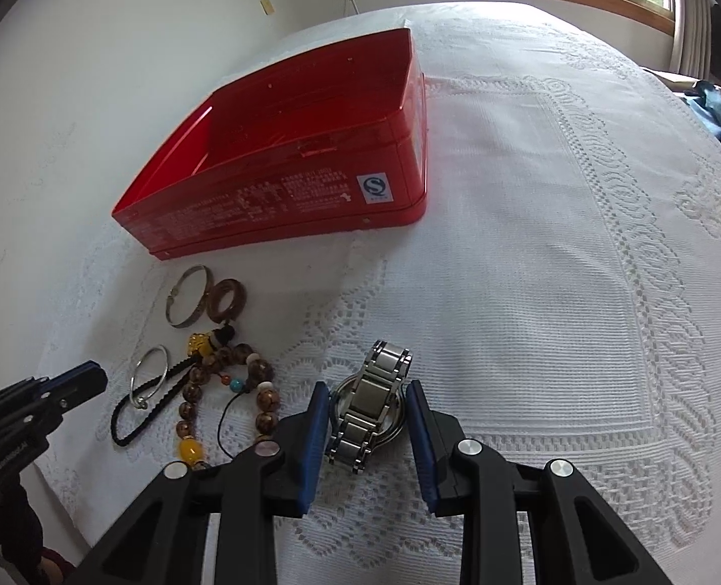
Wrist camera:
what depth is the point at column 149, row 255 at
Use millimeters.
263 millimeters
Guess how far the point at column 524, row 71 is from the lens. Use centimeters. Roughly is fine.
25 centimeters
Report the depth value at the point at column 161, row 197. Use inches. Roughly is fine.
7 inches
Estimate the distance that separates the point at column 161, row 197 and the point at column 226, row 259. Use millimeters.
67 millimeters
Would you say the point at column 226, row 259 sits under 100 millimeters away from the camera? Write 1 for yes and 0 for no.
0
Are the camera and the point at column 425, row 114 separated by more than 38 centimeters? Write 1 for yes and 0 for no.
0
